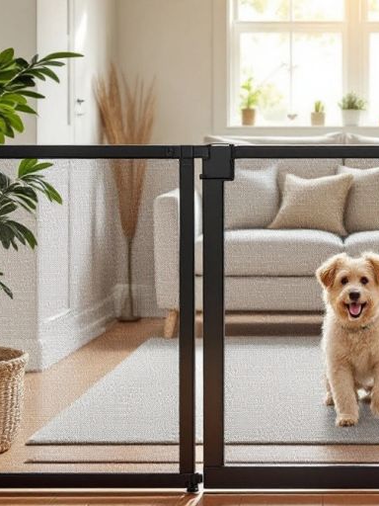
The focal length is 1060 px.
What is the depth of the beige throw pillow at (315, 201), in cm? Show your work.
Edges: (268, 228), (345, 228)
Actual size: about 19.4 cm
Size in the image = 345 - 268 = 77 px
Depth = focal length * actual size / size in the image = 1060 * 19.4 / 77 = 267.1 cm
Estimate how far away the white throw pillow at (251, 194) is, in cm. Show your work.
Edges: (251, 169), (251, 228)
Actual size: about 14.6 cm
Size in the image = 228 - 169 = 59 px
Depth = focal length * actual size / size in the image = 1060 * 14.6 / 59 = 262.3 cm
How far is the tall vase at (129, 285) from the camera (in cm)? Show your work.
Edges: (124, 236), (129, 322)
Actual size: about 20.7 cm
Size in the image = sqrt((129 - 124)^2 + (322 - 236)^2) = 86 px
Depth = focal length * actual size / size in the image = 1060 * 20.7 / 86 = 255.1 cm
